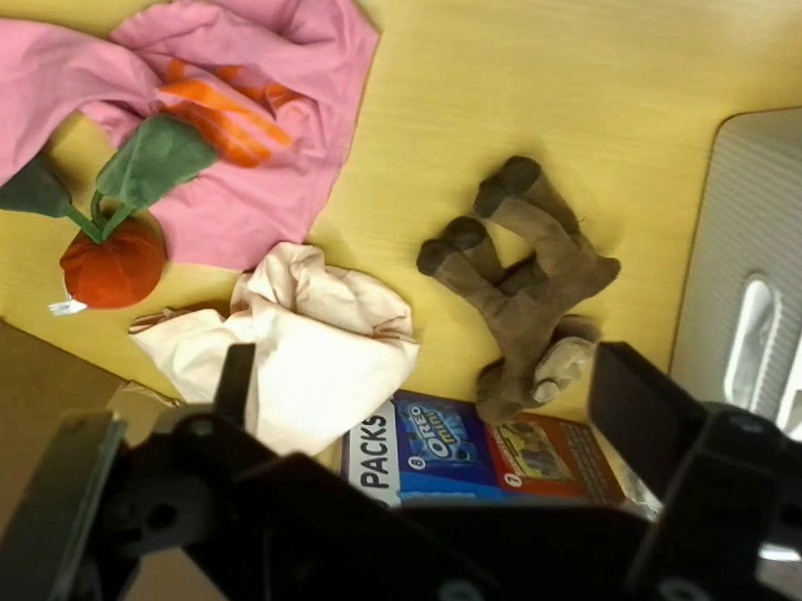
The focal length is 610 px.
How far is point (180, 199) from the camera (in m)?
0.511
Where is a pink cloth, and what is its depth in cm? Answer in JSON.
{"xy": [253, 118], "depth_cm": 45.9}
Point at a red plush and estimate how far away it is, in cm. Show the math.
Pixel: (115, 264)
Endpoints: (63, 281), (166, 251)
Apparent size = √((166 − 63)² + (281 − 251)²) = 107 px
True size ≈ 8.4 cm
Distance = focal length × true size ÷ apparent size = 610 × 8.4 ÷ 107 = 47.9 cm
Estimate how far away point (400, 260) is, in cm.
53.0
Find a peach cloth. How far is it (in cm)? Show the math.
Pixel: (320, 360)
Endpoints: (235, 283), (358, 423)
Apparent size = √((358 − 235)² + (423 − 283)²) = 186 px
True size ≈ 16.5 cm
Distance = focal length × true size ÷ apparent size = 610 × 16.5 ÷ 186 = 54.1 cm
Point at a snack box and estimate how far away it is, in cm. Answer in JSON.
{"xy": [445, 447], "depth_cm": 53.2}
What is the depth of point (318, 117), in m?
0.465
